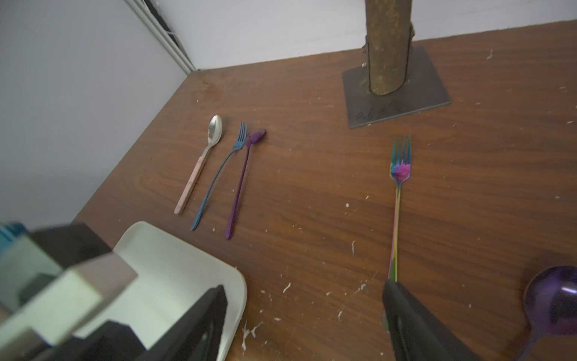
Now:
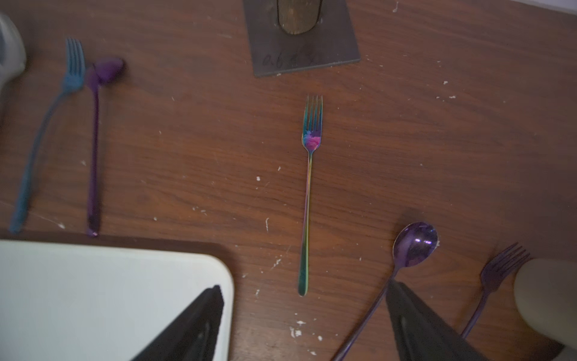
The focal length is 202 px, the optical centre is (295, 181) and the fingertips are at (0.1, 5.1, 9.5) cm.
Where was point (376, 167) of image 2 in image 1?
[483, 198]
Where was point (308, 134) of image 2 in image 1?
[397, 164]
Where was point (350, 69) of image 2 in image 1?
[440, 111]
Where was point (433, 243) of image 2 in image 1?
out of view
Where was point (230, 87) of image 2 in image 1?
[330, 138]
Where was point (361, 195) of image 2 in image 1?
[464, 227]
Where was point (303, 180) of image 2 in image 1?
[391, 208]
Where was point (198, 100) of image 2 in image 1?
[306, 149]
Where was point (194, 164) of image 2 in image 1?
[298, 192]
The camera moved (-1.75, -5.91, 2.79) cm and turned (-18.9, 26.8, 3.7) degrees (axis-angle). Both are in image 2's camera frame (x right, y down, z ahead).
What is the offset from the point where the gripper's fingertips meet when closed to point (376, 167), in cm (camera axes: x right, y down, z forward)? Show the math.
Same point in image 1: (483, 198)
Lens distortion: small
Without the rotation = (483, 198) rotated by (18.9, -26.8, -3.7) degrees = (355, 126)
Parallax in y = 126 - 167 = -41 px
Pixels from centre = 126 - 181 = -55 px
Depth = (focal length * move down - pixels from centre * move ahead) / parallax = (202 * (-5.91) - (-55) * 2.79) / (-41) = (-1193.82 - (-153.45)) / (-41) = -1040.37 / (-41) = 25.4 cm
Right of the camera = (x - centre x) * depth / focal length = (376 - 295) * 25.4 / 202 = 10.2 cm
Down from the camera = (y - centre y) * depth / focal length = (167 - 181) * 25.4 / 202 = -1.8 cm
Offset = (right, down, depth) - fingertips = (10.2, -1.8, 25.4) - (0.1, 5.1, 9.5) = (10.1, -6.9, 15.9) cm
Between the fingers? no
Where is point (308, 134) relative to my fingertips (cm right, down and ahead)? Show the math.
Same point in image 1: (397, 164)
Lens distortion: small
Without the rotation = (397, 164) rotated by (18.9, -26.8, -3.7) degrees = (295, 94)
Parallax in y = 94 - 134 = -40 px
Pixels from centre = 94 - 181 = -87 px
Depth = (focal length * move down - pixels from centre * move ahead) / parallax = (202 * (-5.91) - (-87) * 2.79) / (-40) = (-1193.82 - (-242.73)) / (-40) = -951.09 / (-40) = 23.8 cm
Right of the camera ~ 1.5 cm
Down from the camera ~ -5.1 cm
Offset = (right, down, depth) - fingertips = (1.5, -5.1, 23.8) - (0.1, 5.1, 9.5) = (1.4, -10.2, 14.3) cm
Between the fingers? no
